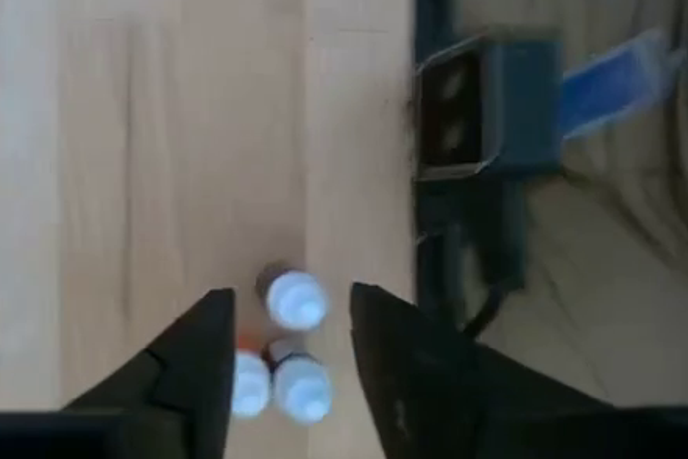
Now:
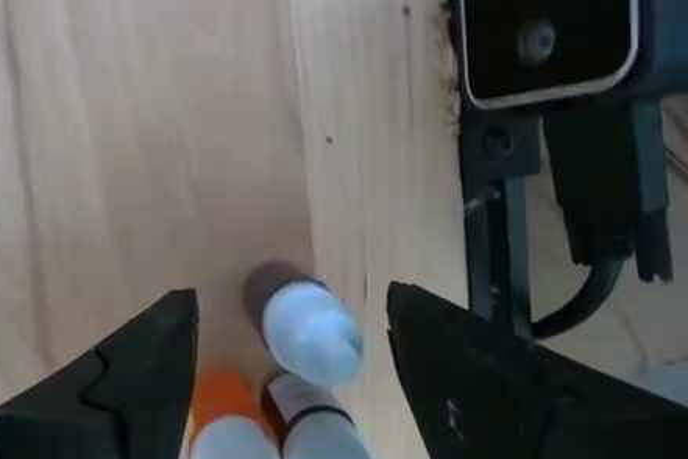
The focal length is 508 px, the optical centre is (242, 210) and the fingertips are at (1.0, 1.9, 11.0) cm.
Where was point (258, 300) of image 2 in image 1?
[265, 285]
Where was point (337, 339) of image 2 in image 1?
[314, 309]
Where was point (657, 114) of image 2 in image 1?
[519, 187]
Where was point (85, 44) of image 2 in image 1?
[173, 115]
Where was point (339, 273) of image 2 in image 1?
[321, 268]
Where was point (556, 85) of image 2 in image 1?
[459, 164]
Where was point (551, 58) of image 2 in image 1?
[457, 147]
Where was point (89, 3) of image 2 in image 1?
[179, 89]
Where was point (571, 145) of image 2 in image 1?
[475, 203]
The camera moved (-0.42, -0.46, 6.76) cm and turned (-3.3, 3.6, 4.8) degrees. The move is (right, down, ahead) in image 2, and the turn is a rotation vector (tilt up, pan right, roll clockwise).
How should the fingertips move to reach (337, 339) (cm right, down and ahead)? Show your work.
Match in image 1: (314, 309)
Lens distortion: small
Without the rotation = (314, 309) rotated by (3.3, -3.6, -4.8) degrees = (288, 273)
Shift in y = 273 - 339 = -66 px
Pixels from centre = 273 - 210 = 63 px
Depth = (focal length · move down - pixels from centre · move ahead) / shift = (508 · (-0.46) - 63 · 6.76) / (-66) = (-233.68 - 425.88) / (-66) = -659.56 / (-66) = 10.0 cm
Right of the camera = (x - centre x) · depth / focal length = (337 - 242) · 10.0 / 508 = 1.9 cm
Down from the camera = (y - centre y) · depth / focal length = (339 - 210) · 10.0 / 508 = 2.5 cm
Offset = (right, down, depth) - fingertips = (1.9, 2.5, 10.0) - (1.0, 1.9, 11.0) = (0.9, 0.6, -1.0) cm
Between the fingers? yes
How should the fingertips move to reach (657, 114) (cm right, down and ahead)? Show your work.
Match in image 1: (519, 187)
Lens distortion: small
Without the rotation = (519, 187) rotated by (3.3, -3.6, -4.8) degrees = (476, 138)
Shift in x = 476 - 657 = -181 px
Pixels from centre = 476 - 242 = 234 px
Depth = (focal length · move right - pixels from centre · move ahead) / shift = (508 · (-0.42) - 234 · 6.76) / (-181) = (-213.36 - 1581.84) / (-181) = -1795.2 / (-181) = 9.9 cm
Right of the camera = (x - centre x) · depth / focal length = (657 - 242) · 9.9 / 508 = 8.1 cm
Down from the camera = (y - centre y) · depth / focal length = (114 - 210) · 9.9 / 508 = -1.9 cm
Offset = (right, down, depth) - fingertips = (8.1, -1.9, 9.9) - (1.0, 1.9, 11.0) = (7.1, -3.8, -1.1) cm
Between the fingers? no
